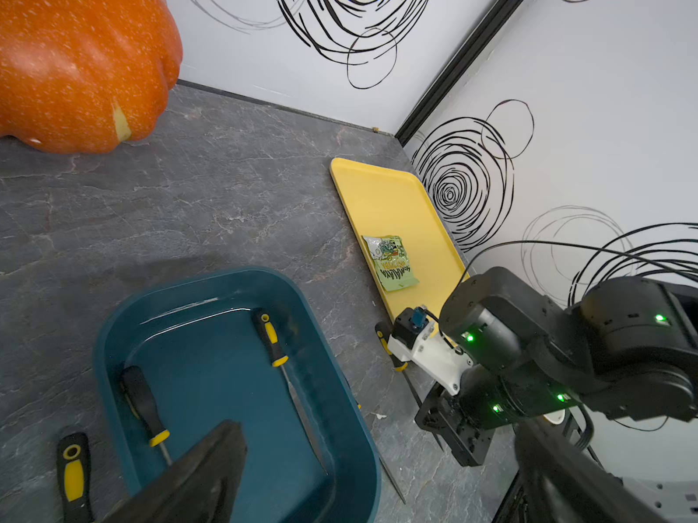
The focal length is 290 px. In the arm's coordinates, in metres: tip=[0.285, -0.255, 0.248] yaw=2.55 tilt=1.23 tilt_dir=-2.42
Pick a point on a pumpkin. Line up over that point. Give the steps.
Pumpkin: at (71, 66)
Spot straight below the gripper: (209, 483)
Error right in the picture ≈ -0.205 m
Error up in the picture ≈ 0.237 m
Picture right, in the arm's axes = (cos(yaw), sin(yaw)) = (cos(2.55), sin(2.55)) = (-0.830, 0.558)
Picture up, in the arm's axes = (-sin(yaw), cos(yaw)) = (-0.558, -0.830)
Move = error right * picture right + error up * picture up = -0.205 * (-0.830, 0.558) + 0.237 * (-0.558, -0.830) = (0.038, -0.311) m
Goal = tip + move = (0.285, -0.255) + (0.038, -0.311) = (0.323, -0.566) m
Length of the move = sqrt(0.038^2 + (-0.311)^2) = 0.313 m
Lined up to begin with (within 0.02 m)? 0.313 >= 0.02, so no
